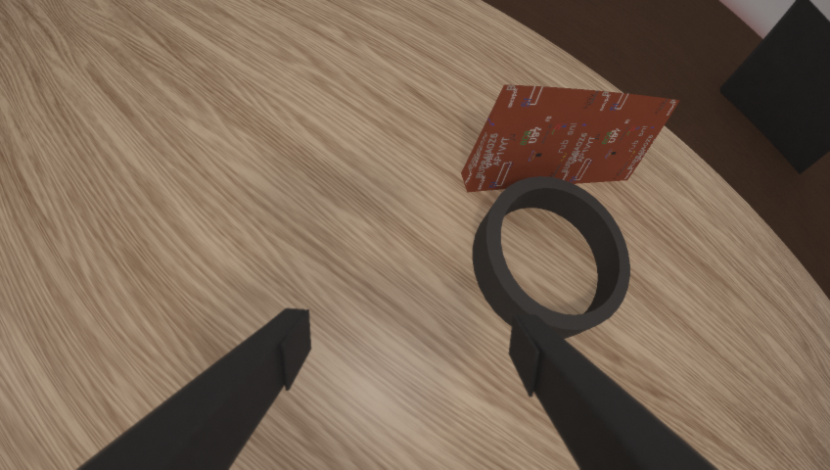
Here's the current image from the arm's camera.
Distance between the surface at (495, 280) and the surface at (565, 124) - 9.8 cm
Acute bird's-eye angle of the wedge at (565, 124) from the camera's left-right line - 12°
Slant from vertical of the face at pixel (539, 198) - 0°
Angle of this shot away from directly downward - 28°
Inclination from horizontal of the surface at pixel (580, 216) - 90°
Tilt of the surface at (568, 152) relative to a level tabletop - 80°
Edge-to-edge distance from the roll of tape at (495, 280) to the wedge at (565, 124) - 0.7 cm
